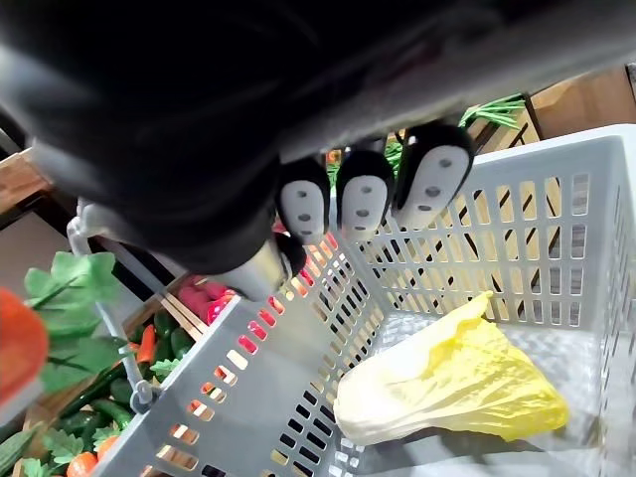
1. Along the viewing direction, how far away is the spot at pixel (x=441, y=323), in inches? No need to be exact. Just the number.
10
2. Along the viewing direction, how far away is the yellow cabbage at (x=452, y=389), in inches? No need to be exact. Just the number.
9
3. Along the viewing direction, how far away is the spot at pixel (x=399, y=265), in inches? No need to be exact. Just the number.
13
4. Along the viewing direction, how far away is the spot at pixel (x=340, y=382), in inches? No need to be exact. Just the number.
12
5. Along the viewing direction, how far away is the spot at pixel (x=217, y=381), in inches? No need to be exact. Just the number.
9
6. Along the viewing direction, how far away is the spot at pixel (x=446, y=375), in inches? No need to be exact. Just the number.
9
